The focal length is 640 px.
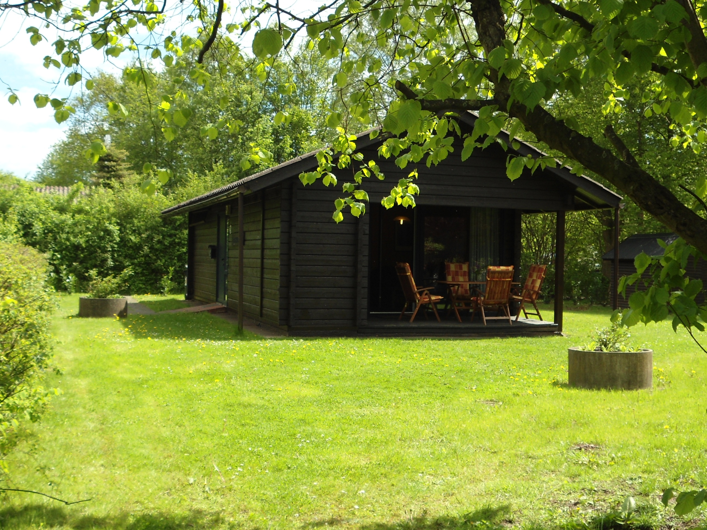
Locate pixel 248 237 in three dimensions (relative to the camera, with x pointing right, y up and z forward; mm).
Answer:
(-2214, 587, 13617)

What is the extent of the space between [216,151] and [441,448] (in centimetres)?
3139

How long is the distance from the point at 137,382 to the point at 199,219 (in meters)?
12.3

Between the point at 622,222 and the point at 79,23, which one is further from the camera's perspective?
the point at 622,222

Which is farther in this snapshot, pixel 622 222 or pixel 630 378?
pixel 622 222

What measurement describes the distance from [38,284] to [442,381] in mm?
4322

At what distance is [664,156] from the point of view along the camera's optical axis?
21.5 m

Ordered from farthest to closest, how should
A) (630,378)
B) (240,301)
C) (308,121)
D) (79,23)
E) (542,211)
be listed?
1. (308,121)
2. (542,211)
3. (240,301)
4. (630,378)
5. (79,23)

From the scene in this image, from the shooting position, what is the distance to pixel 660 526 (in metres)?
3.41

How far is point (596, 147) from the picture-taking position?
2775mm

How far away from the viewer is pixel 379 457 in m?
4.60

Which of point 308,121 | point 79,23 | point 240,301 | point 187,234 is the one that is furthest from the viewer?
point 308,121

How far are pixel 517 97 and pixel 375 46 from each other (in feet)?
9.04

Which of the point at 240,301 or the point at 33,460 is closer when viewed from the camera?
the point at 33,460

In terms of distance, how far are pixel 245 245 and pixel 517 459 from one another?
10134mm

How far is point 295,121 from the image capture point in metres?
31.4

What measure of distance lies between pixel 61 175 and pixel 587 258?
4273 centimetres

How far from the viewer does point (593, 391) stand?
667 cm

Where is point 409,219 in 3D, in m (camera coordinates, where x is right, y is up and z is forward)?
(1.21, 0.97, 13.77)

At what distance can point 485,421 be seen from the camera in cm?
552

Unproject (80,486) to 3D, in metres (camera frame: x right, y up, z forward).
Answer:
(-1.68, -1.36, 3.96)

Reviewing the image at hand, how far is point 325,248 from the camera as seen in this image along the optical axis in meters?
11.4

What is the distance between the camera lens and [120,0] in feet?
12.3
